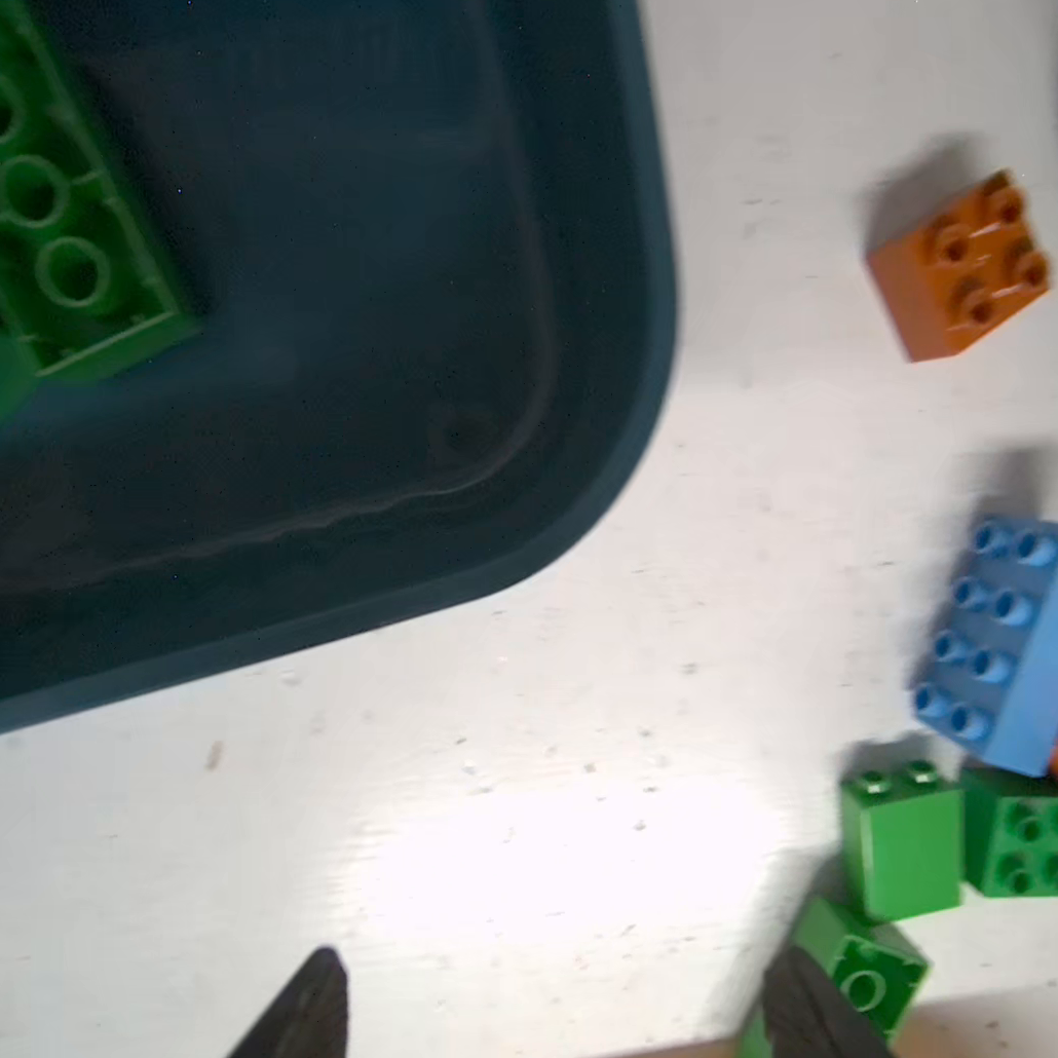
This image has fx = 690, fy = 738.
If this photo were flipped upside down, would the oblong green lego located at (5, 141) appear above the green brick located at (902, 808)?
No.
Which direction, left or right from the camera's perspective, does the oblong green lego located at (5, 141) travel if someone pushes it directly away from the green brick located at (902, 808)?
Left.
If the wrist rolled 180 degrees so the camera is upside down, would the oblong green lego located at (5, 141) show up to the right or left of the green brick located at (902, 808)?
Right.
